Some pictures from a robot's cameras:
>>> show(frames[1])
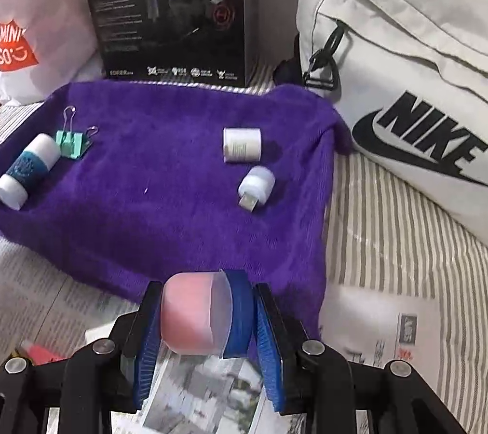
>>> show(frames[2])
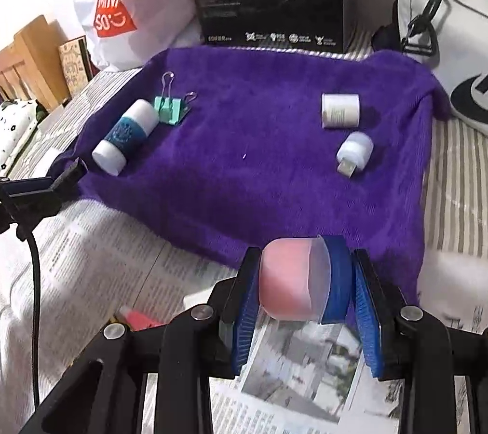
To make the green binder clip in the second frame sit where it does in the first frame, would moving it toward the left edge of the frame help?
yes

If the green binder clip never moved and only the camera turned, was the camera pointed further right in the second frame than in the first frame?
no

